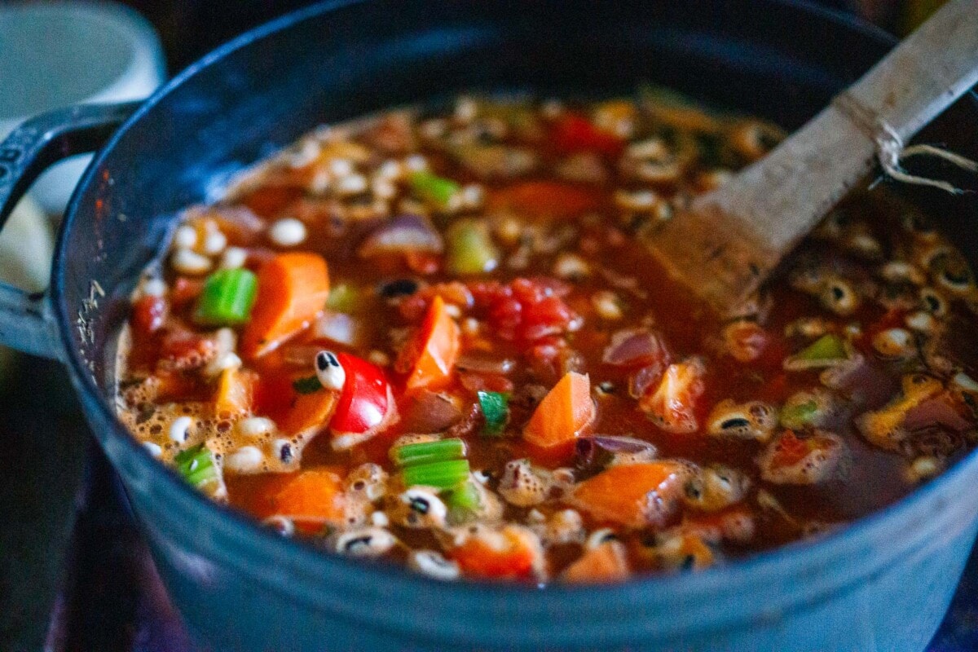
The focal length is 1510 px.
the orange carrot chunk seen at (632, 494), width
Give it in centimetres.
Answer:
1.4 centimetres
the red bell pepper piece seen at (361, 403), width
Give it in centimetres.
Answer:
1.4 centimetres
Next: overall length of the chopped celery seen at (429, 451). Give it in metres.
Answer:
0.017 metres
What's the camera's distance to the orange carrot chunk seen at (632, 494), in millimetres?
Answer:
344 millimetres
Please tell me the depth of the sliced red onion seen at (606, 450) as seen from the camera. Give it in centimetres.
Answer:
36.0 centimetres
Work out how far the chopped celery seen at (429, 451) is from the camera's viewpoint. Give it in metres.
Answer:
0.359 metres
